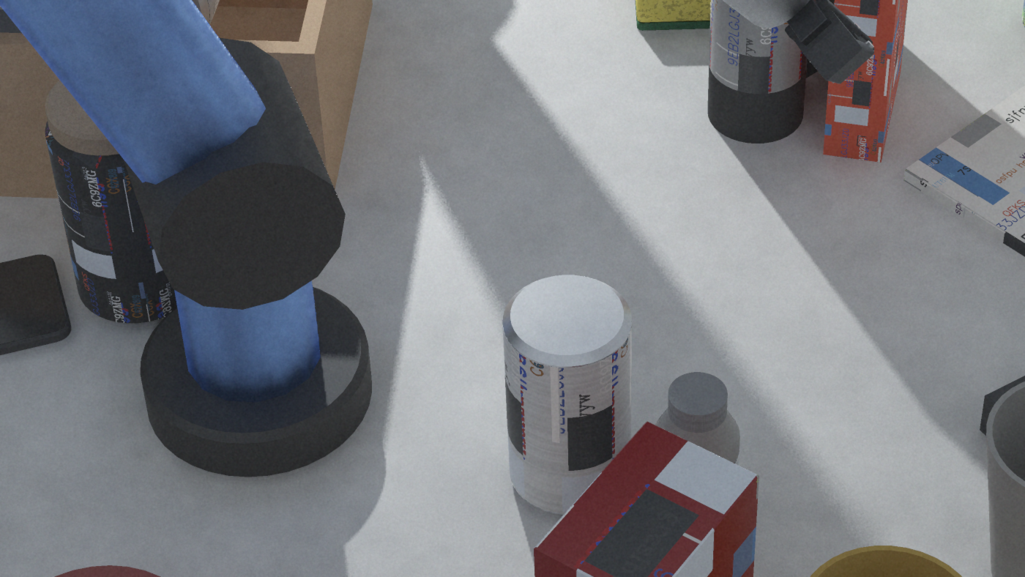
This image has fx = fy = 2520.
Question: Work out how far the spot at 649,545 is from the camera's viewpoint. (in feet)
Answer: 3.7 feet.

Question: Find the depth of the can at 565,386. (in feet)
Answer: 4.2 feet.

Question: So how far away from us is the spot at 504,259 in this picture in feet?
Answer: 4.9 feet.

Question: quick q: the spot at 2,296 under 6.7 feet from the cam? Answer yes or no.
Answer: Yes.

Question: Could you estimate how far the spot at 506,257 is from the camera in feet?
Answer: 4.9 feet.

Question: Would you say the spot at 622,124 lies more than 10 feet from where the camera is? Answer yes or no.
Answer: No.

